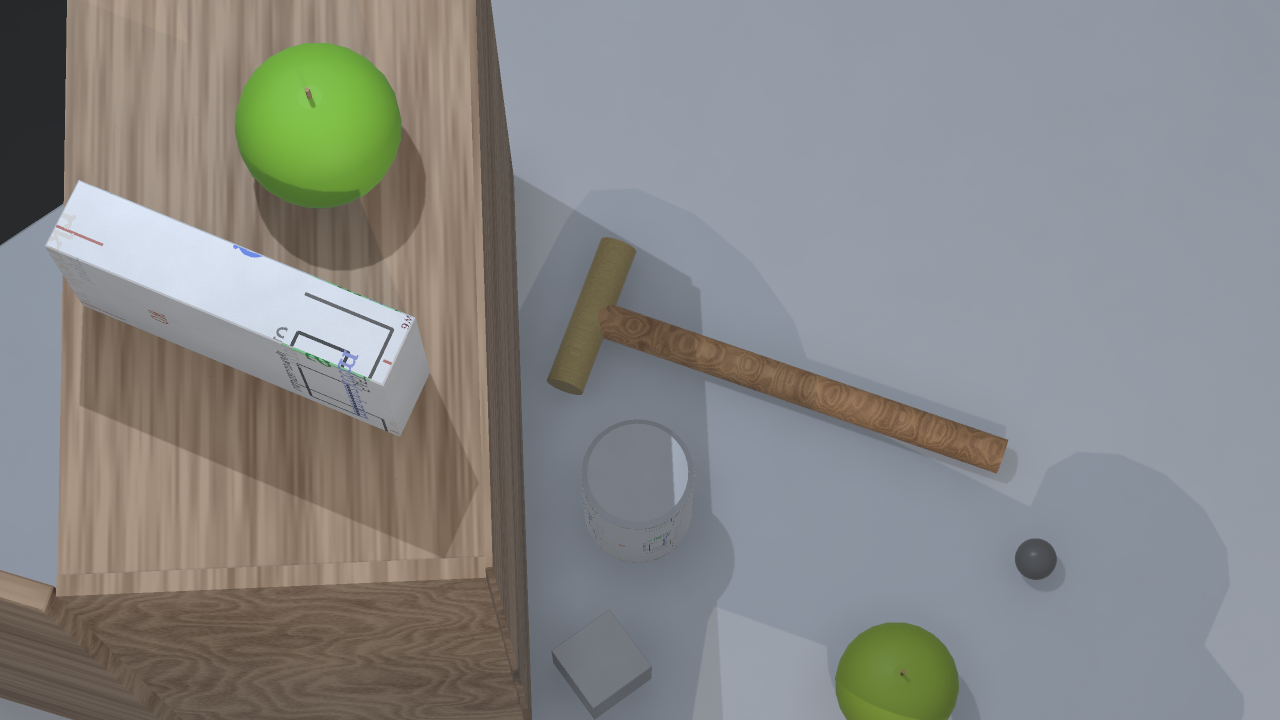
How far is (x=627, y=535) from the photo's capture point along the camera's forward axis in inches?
70.59

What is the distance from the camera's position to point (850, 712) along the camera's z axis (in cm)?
179.4

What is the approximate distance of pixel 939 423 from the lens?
1.877 meters

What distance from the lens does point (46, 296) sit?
1.930 meters

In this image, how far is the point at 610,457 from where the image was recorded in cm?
178.2

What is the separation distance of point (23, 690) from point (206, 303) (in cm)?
54.9

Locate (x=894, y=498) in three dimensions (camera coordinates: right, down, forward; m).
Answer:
(0.176, 0.096, 1.887)

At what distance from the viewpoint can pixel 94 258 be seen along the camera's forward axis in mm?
1302

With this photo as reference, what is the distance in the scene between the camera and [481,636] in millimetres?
1500

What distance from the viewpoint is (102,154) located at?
1.418 meters

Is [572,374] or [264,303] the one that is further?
[572,374]

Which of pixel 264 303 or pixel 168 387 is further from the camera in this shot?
pixel 168 387

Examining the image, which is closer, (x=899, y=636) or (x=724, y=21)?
(x=899, y=636)

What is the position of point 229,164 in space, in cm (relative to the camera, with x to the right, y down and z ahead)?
(-21.3, -10.1, 141.6)

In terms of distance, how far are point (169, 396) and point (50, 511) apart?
0.539 meters

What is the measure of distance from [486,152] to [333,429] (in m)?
0.204

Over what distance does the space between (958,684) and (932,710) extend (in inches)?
1.38
